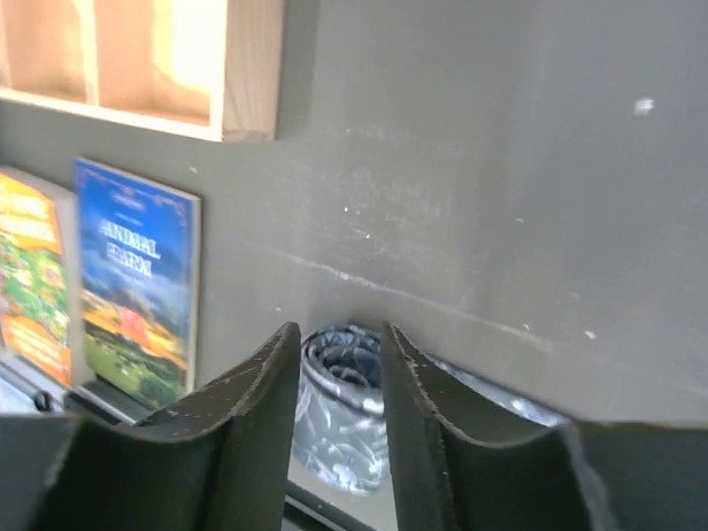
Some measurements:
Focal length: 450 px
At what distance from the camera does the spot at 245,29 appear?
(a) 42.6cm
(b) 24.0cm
(b)
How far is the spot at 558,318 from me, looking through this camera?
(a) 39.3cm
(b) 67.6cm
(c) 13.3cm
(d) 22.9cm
(d)
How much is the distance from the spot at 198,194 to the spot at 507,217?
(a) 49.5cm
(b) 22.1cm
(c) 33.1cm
(b)
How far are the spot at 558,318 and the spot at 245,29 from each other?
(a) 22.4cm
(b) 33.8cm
(a)
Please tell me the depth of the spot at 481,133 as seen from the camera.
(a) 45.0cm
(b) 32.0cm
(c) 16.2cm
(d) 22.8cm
(d)
